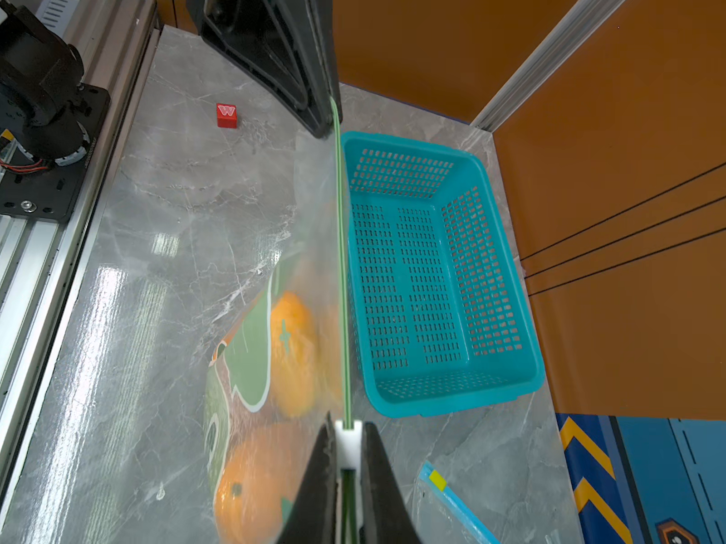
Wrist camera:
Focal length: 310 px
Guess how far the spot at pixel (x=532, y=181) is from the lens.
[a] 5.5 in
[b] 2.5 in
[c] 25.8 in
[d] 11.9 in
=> c
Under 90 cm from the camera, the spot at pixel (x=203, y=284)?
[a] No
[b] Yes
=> b
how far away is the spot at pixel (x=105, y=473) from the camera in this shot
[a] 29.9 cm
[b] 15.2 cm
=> a
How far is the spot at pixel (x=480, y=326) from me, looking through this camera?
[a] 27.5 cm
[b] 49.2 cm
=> b
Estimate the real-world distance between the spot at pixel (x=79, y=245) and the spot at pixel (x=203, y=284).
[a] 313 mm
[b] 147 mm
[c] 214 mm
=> b
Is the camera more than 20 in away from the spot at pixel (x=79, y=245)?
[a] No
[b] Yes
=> a
